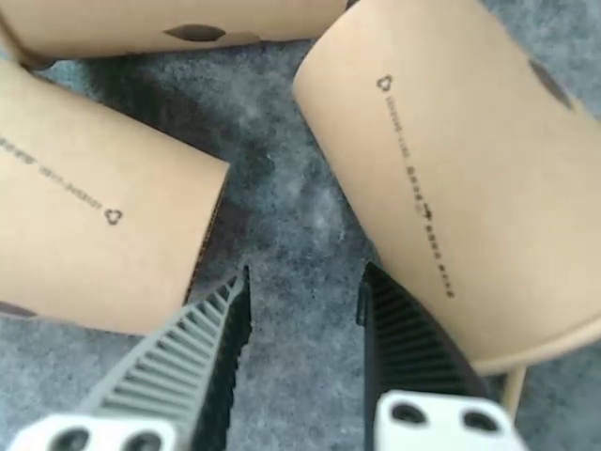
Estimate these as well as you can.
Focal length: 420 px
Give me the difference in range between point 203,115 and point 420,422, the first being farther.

3.1in

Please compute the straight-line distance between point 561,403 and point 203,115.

6.5in

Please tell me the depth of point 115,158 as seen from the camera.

3.8in

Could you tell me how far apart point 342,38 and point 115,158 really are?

2.3in

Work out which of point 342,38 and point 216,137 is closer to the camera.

point 342,38

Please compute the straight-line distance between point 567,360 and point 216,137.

5.9in

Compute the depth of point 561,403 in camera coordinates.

6.0in

